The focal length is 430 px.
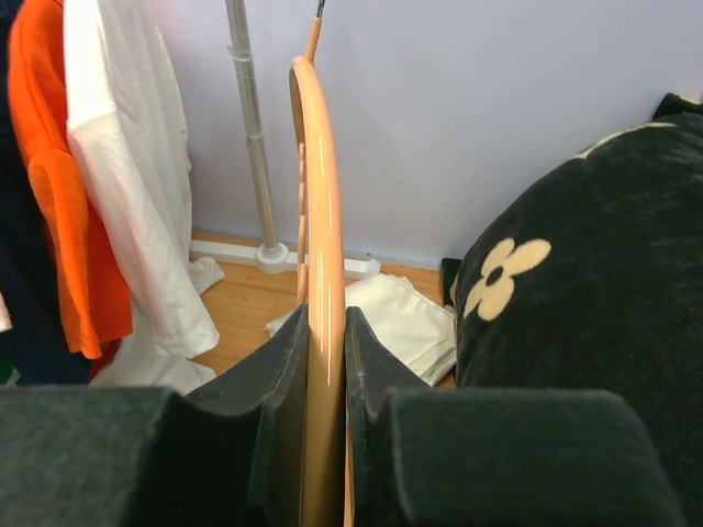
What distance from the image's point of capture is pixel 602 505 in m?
0.029

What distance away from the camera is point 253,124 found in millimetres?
552

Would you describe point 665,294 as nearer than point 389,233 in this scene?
Yes

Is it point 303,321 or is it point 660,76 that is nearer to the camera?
point 303,321

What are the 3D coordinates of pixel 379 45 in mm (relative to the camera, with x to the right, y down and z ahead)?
(43, -298, 588)

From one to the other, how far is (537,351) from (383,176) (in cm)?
45.0

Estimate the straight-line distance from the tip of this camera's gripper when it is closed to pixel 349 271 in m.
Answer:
0.572

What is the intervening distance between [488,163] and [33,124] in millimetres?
572

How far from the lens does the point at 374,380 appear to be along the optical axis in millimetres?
83

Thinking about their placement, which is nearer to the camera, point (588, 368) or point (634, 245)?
point (588, 368)

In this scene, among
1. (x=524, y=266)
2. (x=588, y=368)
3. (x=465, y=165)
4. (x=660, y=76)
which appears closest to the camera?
(x=588, y=368)

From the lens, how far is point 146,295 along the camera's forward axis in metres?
0.344

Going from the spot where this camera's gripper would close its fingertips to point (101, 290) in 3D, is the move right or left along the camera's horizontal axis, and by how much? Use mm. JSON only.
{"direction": "left", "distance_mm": 181}

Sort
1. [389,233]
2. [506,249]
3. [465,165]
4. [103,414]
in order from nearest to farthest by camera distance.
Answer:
[103,414] → [506,249] → [465,165] → [389,233]

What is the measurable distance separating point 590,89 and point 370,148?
315 mm

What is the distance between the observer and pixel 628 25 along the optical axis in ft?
1.682

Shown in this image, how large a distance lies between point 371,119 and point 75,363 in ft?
1.647

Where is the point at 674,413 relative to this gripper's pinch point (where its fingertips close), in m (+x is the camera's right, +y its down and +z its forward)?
(0.182, 0.062, 0.078)

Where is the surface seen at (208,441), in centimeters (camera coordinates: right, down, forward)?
(-1.5, 1.9, 4.6)

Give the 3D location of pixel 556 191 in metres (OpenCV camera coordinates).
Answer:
(0.226, -0.075, 0.463)

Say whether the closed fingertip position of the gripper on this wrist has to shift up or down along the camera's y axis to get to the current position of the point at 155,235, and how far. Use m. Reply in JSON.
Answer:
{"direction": "up", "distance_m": 0.039}

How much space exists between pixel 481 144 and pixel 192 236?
54.6 centimetres

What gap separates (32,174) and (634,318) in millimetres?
402

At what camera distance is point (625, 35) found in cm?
51.9

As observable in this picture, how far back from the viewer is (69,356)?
355 mm

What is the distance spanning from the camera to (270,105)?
67.6 cm

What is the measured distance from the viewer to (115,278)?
0.339 m
